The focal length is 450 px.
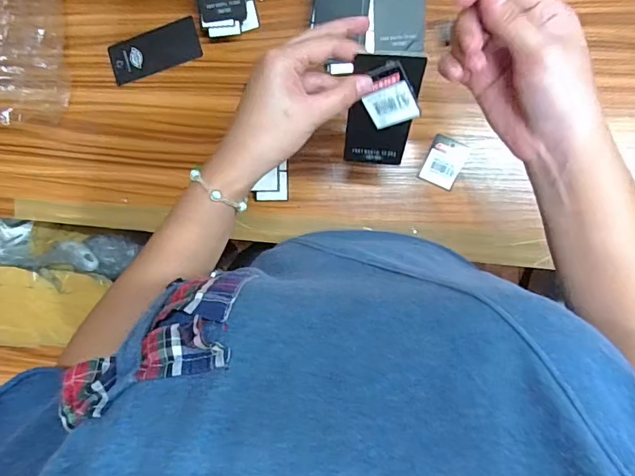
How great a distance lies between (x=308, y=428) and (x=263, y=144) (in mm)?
190

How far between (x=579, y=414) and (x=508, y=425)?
0.078ft

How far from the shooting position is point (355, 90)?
12.43 inches

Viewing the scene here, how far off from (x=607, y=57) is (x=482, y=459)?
1.545 ft

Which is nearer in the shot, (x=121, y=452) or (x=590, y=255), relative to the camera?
(x=121, y=452)

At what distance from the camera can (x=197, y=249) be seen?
1.035ft

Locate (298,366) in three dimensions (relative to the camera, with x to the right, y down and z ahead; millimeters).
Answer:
(-9, 53, 190)

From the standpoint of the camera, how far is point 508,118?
0.305 metres

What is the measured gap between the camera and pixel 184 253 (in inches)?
12.25

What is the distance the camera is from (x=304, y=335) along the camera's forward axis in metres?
0.200

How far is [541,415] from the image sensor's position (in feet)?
0.570

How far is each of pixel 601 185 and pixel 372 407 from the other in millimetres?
208

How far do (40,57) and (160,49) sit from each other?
13.7 cm

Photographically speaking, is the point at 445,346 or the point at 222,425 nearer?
the point at 222,425

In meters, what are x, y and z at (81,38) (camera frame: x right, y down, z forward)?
(-0.283, -0.239, 0.499)

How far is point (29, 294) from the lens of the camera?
0.527m

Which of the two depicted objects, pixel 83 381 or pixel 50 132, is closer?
pixel 83 381

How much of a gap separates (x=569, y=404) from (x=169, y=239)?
246mm

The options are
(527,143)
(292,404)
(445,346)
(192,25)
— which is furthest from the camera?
(192,25)

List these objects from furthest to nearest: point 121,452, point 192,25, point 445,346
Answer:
1. point 192,25
2. point 445,346
3. point 121,452

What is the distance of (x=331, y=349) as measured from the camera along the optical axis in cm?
19.8

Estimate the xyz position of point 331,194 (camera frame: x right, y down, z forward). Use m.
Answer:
(0.013, -0.048, 0.493)

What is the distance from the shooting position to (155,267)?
0.311 metres
